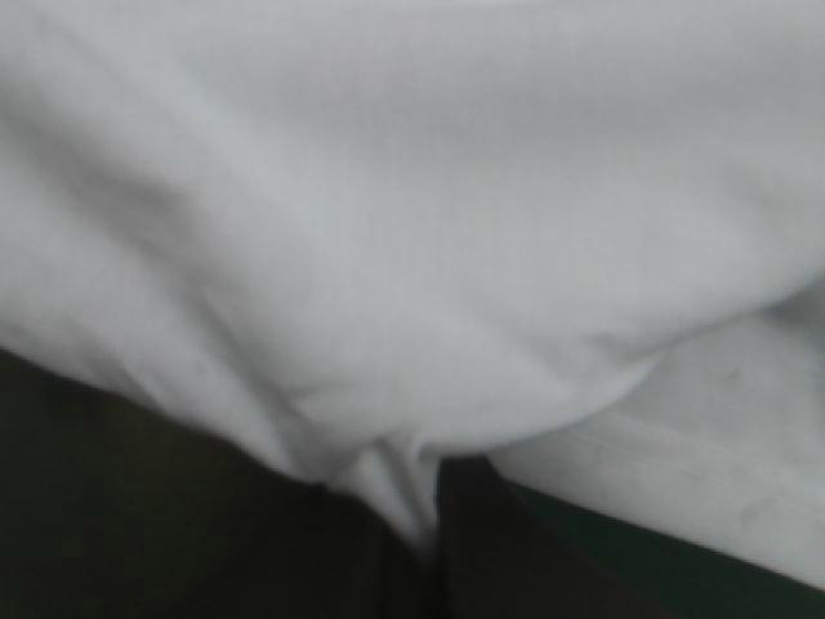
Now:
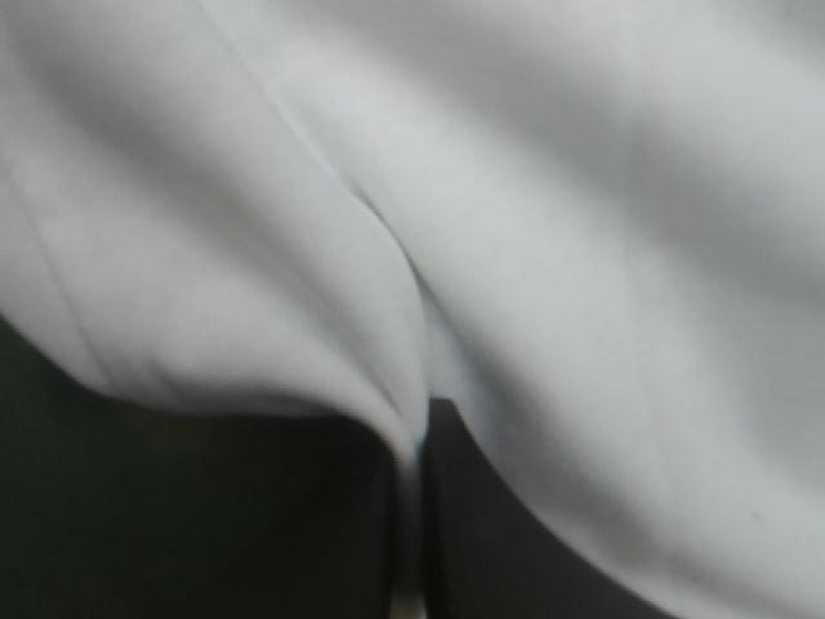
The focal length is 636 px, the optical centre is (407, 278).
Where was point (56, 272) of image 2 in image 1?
out of view
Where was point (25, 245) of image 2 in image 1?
out of view
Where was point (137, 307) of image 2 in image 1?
out of view
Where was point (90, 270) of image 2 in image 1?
out of view
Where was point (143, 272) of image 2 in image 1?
out of view
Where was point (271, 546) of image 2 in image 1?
on the gripper
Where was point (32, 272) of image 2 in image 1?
out of view
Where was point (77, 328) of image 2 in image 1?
out of view
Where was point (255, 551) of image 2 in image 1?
on the gripper
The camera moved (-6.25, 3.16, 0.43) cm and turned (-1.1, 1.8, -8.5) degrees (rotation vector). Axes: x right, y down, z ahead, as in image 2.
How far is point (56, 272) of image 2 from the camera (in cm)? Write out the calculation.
In image 1: out of view, so can't triangulate
Estimated depth: about 11.1 cm
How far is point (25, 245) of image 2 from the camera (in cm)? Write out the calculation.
In image 1: out of view, so can't triangulate
Estimated depth: about 11.0 cm
